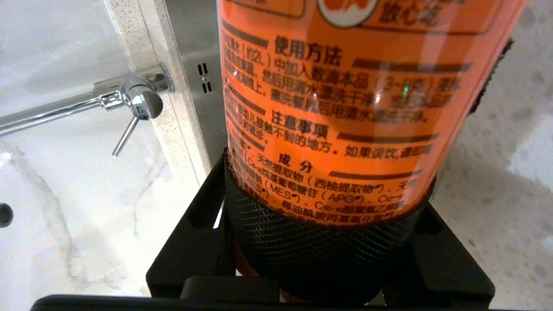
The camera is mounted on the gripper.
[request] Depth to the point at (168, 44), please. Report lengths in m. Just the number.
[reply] 0.40
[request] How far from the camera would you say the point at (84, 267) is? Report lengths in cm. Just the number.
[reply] 62
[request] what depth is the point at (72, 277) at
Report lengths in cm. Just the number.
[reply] 61
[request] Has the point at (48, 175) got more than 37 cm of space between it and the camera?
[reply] Yes.
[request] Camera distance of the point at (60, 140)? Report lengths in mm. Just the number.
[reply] 459
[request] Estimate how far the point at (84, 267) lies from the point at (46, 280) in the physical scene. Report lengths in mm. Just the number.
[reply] 67
